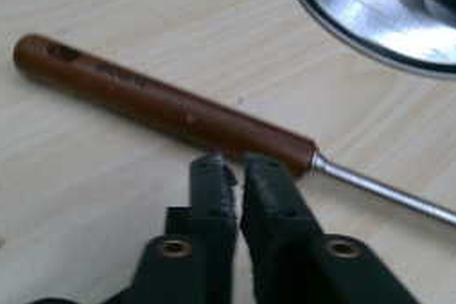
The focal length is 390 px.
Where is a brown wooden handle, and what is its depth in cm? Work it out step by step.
Location: (144, 99)
Opposite edges: (14, 49), (310, 164)
Size in pixels = √((310 − 14)² + (164 − 49)²) = 318 px
Physical size ≈ 12.5 cm
Distance from the camera = focal length × physical size ÷ size in pixels = 390 × 12.5 ÷ 318 = 15.3 cm
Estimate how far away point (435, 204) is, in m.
0.154
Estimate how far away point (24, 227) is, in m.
0.135
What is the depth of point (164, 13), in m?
0.200
